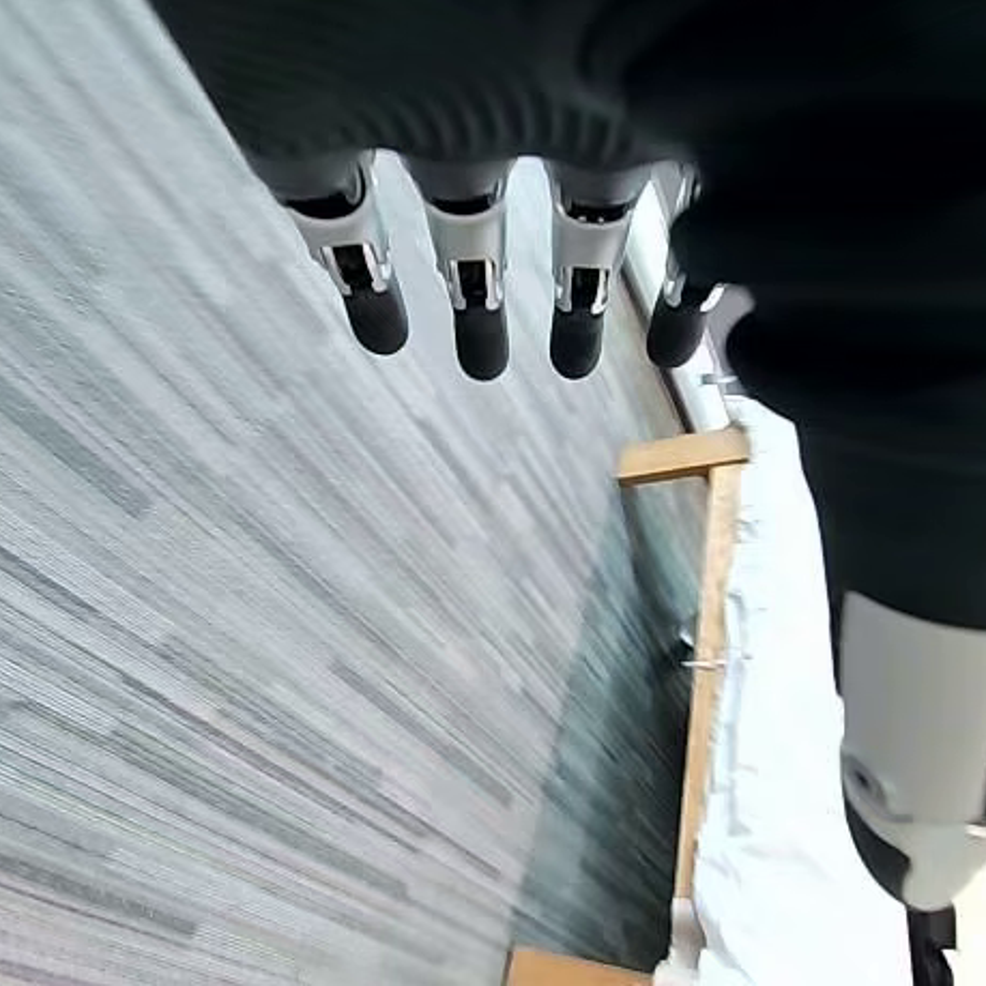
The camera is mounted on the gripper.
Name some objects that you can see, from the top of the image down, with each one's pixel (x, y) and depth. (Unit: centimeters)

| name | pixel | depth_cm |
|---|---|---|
| wooden bed frame | [720, 456] | 152.5 |
| white bed sheet | [785, 896] | 93.0 |

